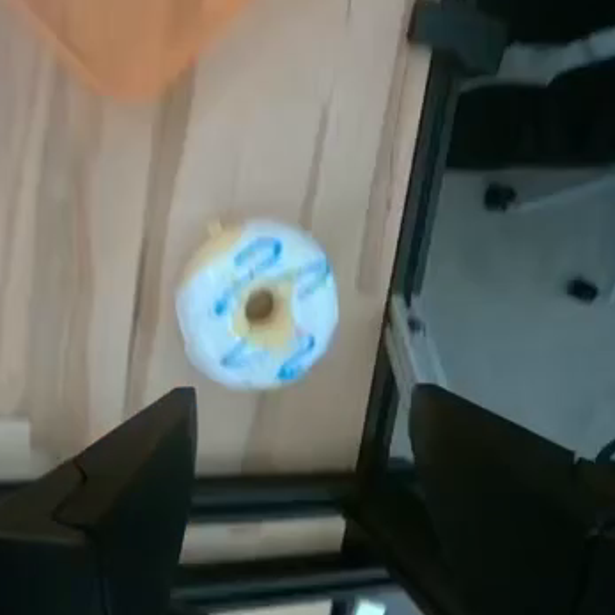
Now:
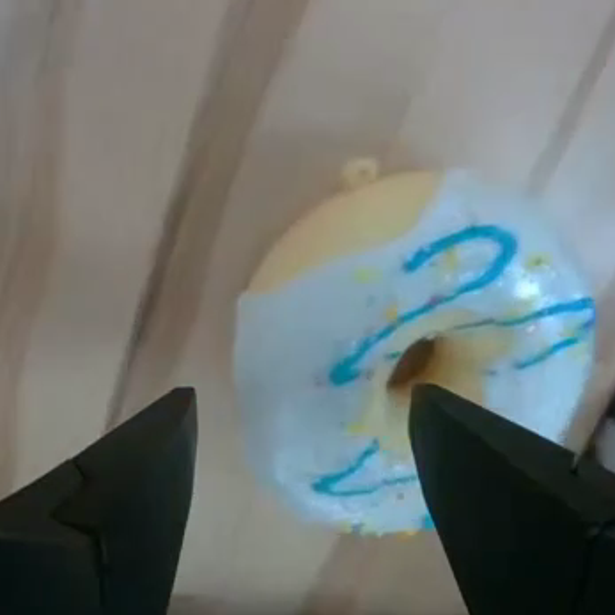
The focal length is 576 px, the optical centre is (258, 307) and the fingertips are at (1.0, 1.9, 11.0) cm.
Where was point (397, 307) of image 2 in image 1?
[236, 278]
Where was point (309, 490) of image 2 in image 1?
[220, 365]
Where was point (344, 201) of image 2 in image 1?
[210, 242]
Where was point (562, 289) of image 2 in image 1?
[309, 260]
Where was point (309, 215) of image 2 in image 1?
[196, 251]
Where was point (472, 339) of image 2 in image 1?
[278, 288]
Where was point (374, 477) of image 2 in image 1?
[247, 354]
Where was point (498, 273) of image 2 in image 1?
[277, 257]
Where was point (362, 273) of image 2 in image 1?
[218, 268]
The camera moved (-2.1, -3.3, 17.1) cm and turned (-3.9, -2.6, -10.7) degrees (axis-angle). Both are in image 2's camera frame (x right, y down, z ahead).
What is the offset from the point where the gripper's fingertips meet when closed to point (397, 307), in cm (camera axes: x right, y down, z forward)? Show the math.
In image 1: (236, 278)
Lens distortion: small
With the camera's turn undone = (236, 278) rotated by (3.9, 2.6, 10.7) degrees = (271, 238)
Shift in x = 271 - 397 = -126 px
Pixels from centre = 271 - 258 = 13 px
Depth = (focal length * move right - pixels from centre * move ahead) / shift = (576 * (-2.1) - 13 * 17.1) / (-126) = (-1209.6 - 222.3) / (-126) = -1431.9 / (-126) = 11.4 cm
Right of the camera = (x - centre x) * depth / focal length = (397 - 258) * 11.4 / 576 = 2.8 cm
Down from the camera = (y - centre y) * depth / focal length = (307 - 307) * 11.4 / 576 = 0.0 cm
From the fingertips = (right, down, depth) - fingertips = (2.8, 0.0, 11.4) - (1.0, 1.9, 11.0) = (1.8, -1.9, 0.4) cm
Would closing now pinch that exact spot? maybe
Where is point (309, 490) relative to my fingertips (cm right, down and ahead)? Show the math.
In image 1: (220, 365)
Lens distortion: small
With the camera's turn undone = (220, 365) rotated by (3.9, 2.6, 10.7) degrees = (240, 320)
Shift in y = 320 - 490 = -170 px
Pixels from centre = 320 - 307 = 13 px
Depth = (focal length * move down - pixels from centre * move ahead) / shift = (576 * (-3.3) - 13 * 17.1) / (-170) = (-1900.8 - 222.3) / (-170) = -2123.1 / (-170) = 12.5 cm
Right of the camera = (x - centre x) * depth / focal length = (309 - 258) * 12.5 / 576 = 1.1 cm
Down from the camera = (y - centre y) * depth / focal length = (490 - 307) * 12.5 / 576 = 4.0 cm
From the fingertips = (right, down, depth) - fingertips = (1.1, 4.0, 12.5) - (1.0, 1.9, 11.0) = (0.1, 2.1, 1.5) cm
Would closing now pinch that exact spot? no
